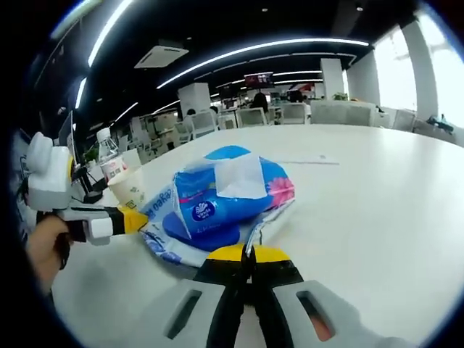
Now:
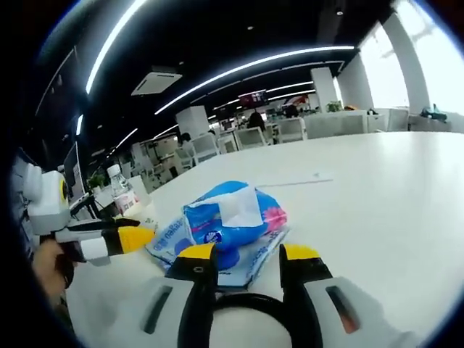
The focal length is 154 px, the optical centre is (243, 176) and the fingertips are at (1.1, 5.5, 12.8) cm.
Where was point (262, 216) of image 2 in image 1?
[267, 187]
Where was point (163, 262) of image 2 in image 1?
[147, 236]
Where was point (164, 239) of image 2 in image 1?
[151, 210]
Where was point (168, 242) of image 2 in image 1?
[156, 214]
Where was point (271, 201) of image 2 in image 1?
[278, 171]
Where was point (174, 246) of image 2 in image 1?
[162, 219]
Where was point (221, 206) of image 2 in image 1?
[217, 173]
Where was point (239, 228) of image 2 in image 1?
[237, 199]
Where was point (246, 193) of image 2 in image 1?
[249, 160]
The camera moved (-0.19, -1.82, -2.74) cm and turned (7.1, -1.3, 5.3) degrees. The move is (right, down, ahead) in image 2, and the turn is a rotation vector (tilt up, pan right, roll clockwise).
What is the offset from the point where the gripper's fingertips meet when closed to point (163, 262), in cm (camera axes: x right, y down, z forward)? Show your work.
In image 1: (147, 236)
Lens distortion: too large to triangulate
Depth ~ 19.6 cm
Right of the camera ~ -13.1 cm
Down from the camera ~ 14.0 cm
Offset = (right, down, depth) - fingertips = (-13.1, 14.0, 19.6) - (1.1, 5.5, 12.8) = (-14.2, 8.5, 6.8) cm
Would closing now pinch that exact spot? no
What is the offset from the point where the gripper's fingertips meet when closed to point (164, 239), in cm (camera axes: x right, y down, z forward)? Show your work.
In image 1: (151, 210)
Lens distortion: too large to triangulate
Depth ~ 23.8 cm
Right of the camera ~ -14.7 cm
Down from the camera ~ 11.5 cm
Offset = (right, down, depth) - fingertips = (-14.7, 11.5, 23.8) - (1.1, 5.5, 12.8) = (-15.8, 6.0, 11.0) cm
Would closing now pinch that exact spot? no
